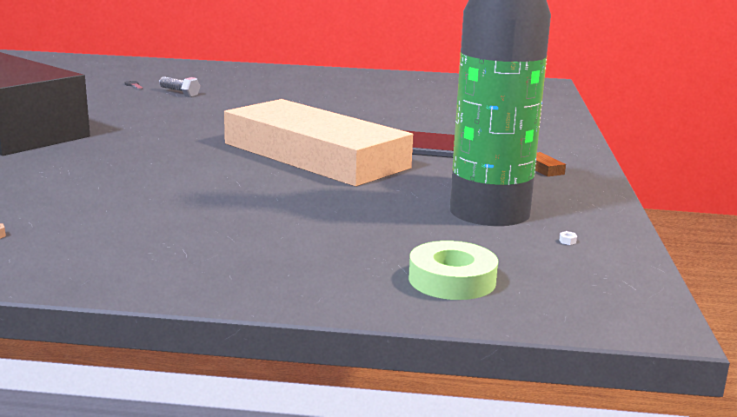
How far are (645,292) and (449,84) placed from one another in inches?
28.70

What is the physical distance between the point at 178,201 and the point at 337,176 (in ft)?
0.545

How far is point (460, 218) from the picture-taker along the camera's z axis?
79.6 cm

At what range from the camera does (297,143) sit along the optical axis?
91.5cm

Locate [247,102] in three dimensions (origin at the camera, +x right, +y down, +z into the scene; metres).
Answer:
(-0.168, -0.147, 1.192)

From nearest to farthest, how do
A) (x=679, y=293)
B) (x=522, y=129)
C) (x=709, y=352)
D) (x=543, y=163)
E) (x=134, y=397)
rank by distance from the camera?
(x=134, y=397) < (x=709, y=352) < (x=679, y=293) < (x=522, y=129) < (x=543, y=163)

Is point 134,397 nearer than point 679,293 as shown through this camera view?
Yes

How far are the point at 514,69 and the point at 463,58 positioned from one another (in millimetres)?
49

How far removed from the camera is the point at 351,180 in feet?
2.865

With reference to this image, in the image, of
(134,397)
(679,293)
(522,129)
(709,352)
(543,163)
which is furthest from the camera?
(543,163)

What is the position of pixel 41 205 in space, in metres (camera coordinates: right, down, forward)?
(-0.302, -0.003, 0.795)

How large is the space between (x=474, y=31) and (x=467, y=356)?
29.3 centimetres

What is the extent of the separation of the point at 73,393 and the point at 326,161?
23.25 inches

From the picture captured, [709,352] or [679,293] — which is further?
[679,293]

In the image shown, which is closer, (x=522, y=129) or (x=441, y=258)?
(x=441, y=258)

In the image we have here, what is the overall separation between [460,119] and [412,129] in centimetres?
31.2

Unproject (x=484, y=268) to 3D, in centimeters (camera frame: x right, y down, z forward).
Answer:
(8.7, 4.5, 64.8)

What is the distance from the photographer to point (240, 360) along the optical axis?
7.047 ft

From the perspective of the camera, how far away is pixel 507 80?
73.5 cm

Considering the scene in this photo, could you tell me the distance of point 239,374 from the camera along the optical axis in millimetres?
2087

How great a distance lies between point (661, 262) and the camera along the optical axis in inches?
28.21

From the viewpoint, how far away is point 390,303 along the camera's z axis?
631 millimetres

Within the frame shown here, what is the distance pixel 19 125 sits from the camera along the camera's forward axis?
3.071ft
